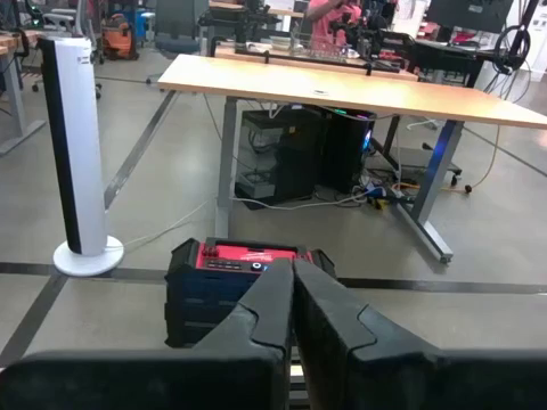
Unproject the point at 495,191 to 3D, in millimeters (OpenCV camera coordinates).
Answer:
(1723, -101, 2927)

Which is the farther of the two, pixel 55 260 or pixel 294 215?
pixel 294 215

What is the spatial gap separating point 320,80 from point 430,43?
1.137 meters

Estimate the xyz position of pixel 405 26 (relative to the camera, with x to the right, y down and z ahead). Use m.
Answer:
(0.962, -1.307, 2.742)

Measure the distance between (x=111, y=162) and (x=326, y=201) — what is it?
1.493 metres

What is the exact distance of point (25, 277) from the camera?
1463 millimetres

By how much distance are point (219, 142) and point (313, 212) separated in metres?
1.187

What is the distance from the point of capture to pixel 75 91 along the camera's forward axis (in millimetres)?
1224

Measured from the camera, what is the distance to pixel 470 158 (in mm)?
3513

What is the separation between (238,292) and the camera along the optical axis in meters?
1.125

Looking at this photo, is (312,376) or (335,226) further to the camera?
(335,226)

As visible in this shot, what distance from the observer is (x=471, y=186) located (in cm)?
295.8

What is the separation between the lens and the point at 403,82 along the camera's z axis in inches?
82.75

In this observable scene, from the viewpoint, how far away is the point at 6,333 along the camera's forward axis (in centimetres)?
122.7

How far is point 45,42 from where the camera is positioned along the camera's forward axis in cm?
114.4

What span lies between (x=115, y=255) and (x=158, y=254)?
0.192 metres

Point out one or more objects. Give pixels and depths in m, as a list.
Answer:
- red-topped black box (231, 284): 1.109 m
